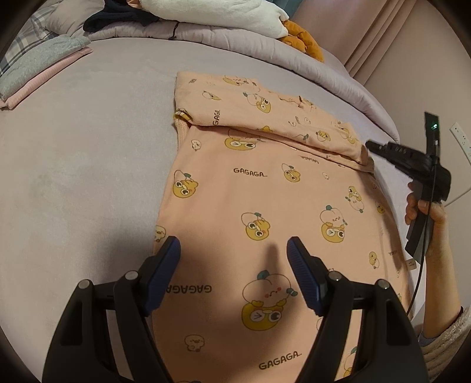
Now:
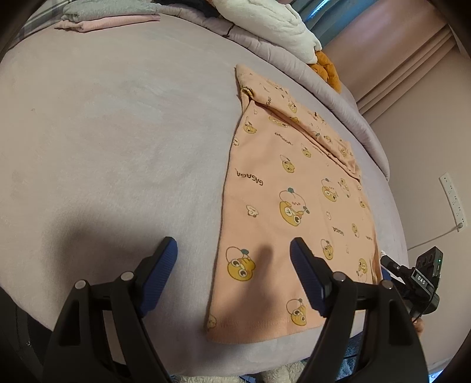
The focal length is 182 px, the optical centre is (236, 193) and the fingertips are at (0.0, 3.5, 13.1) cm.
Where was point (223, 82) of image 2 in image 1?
[152, 112]
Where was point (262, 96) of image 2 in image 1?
[204, 115]
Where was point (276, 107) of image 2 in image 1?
[230, 123]
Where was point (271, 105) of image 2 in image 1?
[221, 123]
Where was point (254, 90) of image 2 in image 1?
[190, 110]
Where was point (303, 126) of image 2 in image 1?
[282, 134]
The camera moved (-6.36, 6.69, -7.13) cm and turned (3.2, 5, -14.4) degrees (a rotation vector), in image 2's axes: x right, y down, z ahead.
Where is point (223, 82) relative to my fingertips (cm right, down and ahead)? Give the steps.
In image 1: (152, 112)
Lens distortion: too large to triangulate
Depth ≈ 23.6 cm
Right of the camera ≈ -1.9 cm
Down from the camera ≈ -16.7 cm
From the fingertips = (right, down, depth) − fingertips = (-1.9, -16.7, 23.6) − (0.0, 3.5, 13.1) = (-1.9, -20.2, 10.5) cm
If I closed now, would that point be between the fingertips? no
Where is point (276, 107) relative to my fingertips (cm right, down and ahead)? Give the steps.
In image 1: (230, 123)
Lens distortion: too large to triangulate
Depth ≈ 24.3 cm
Right of the camera ≈ 5.9 cm
Down from the camera ≈ -12.6 cm
From the fingertips = (right, down, depth) − fingertips = (5.9, -12.6, 24.3) − (0.0, 3.5, 13.1) = (5.9, -16.1, 11.2) cm
If I closed now, would that point be between the fingertips? no
